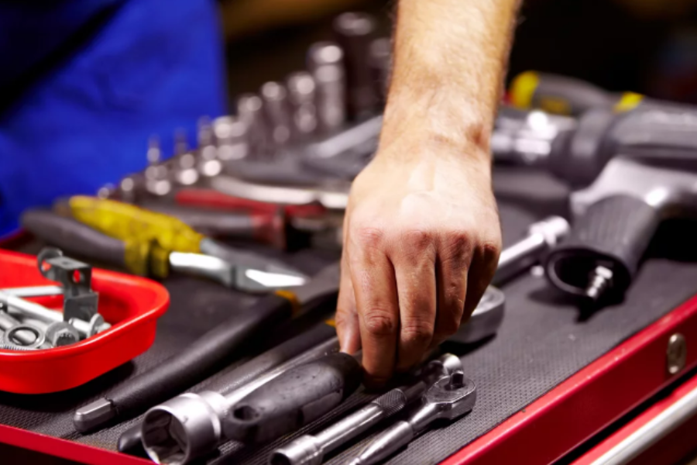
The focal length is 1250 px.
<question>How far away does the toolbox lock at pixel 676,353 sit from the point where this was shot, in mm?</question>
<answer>Somewhere near 667 mm.</answer>
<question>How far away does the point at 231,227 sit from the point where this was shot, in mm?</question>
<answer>Somewhere near 789 mm.</answer>
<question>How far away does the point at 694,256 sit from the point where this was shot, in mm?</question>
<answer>Somewhere near 759 mm.</answer>
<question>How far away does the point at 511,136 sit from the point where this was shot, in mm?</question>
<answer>Somewhere near 896 mm.</answer>
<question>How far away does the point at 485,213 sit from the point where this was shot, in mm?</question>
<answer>Somewhere near 589 mm.</answer>
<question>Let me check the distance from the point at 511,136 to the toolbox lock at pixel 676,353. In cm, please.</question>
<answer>Looks like 27.1 cm.</answer>
